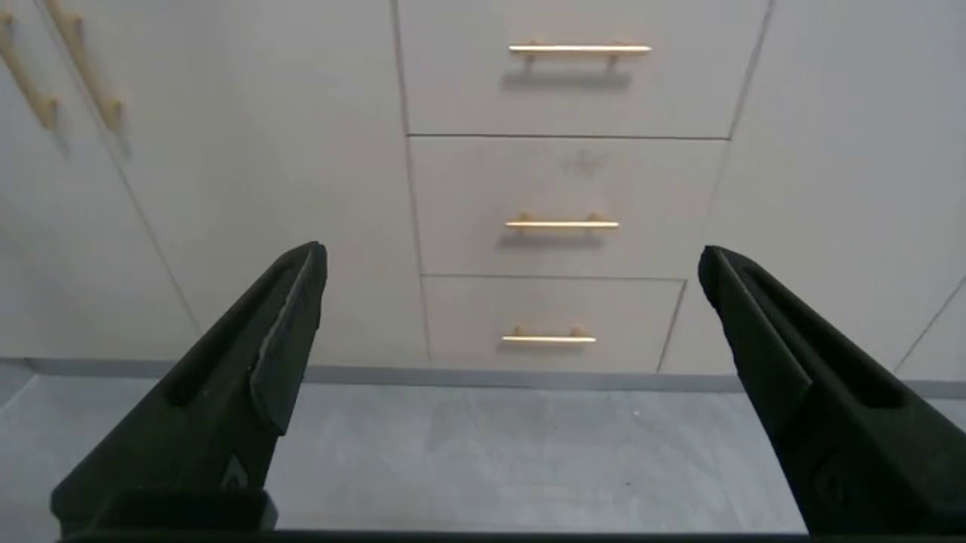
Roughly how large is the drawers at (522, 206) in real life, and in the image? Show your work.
Actual size ≈ 38.2 cm
Edges: (419, 204), (705, 210)
Apparent size = sqrt((705 - 419)^2 + (210 - 204)^2) = 286 px
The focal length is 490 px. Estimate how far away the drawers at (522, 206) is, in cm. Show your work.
Depth = focal length * actual size / apparent size = 490 * 38.2 / 286 = 65.4 cm
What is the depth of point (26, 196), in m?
0.704
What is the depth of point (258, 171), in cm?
64.8
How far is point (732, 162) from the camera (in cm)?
61.0
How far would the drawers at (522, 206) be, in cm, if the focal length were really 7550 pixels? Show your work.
Depth = focal length * actual size / apparent size = 7550 * 38.2 / 286 = 1008.4 cm
